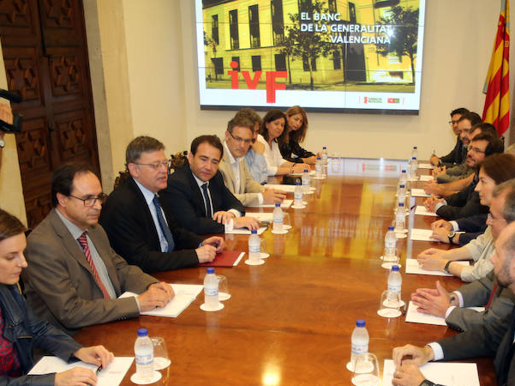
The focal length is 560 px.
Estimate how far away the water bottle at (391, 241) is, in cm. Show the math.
Opposite edges: (392, 226), (389, 261)
Actual size ≈ 21.2 cm
Size in the image = sqrt((392 - 389)^2 + (261 - 226)^2) = 35 px
Distance from the camera = focal length * actual size / size in the image = 560 * 21.2 / 35 = 339.2 cm
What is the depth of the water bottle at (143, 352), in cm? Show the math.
Opposite edges: (143, 327), (143, 384)
Actual size ≈ 20.9 cm
Size in the image = 384 - 327 = 57 px
Distance from the camera = focal length * actual size / size in the image = 560 * 20.9 / 57 = 205.3 cm
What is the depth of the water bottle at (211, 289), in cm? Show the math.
Opposite edges: (211, 267), (211, 311)
Actual size ≈ 20.6 cm
Size in the image = 311 - 267 = 44 px
Distance from the camera = focal length * actual size / size in the image = 560 * 20.6 / 44 = 262.2 cm
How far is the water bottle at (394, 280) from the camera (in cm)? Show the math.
Opposite edges: (396, 264), (393, 299)
Actual size ≈ 17.0 cm
Size in the image = sqrt((396 - 393)^2 + (299 - 264)^2) = 35 px
Distance from the camera = focal length * actual size / size in the image = 560 * 17.0 / 35 = 272.0 cm
